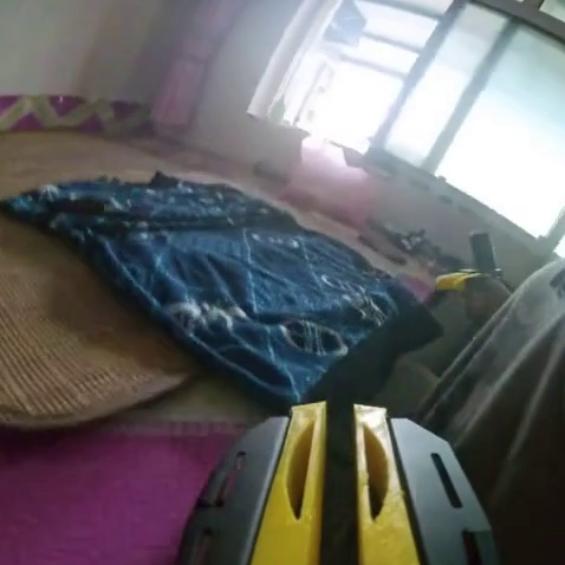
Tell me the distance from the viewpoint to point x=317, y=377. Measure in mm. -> 373
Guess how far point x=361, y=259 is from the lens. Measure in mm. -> 901
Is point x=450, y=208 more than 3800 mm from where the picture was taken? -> Nope.
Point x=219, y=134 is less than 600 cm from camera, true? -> Yep.
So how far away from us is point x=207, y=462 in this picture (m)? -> 0.24
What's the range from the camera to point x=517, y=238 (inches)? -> 64
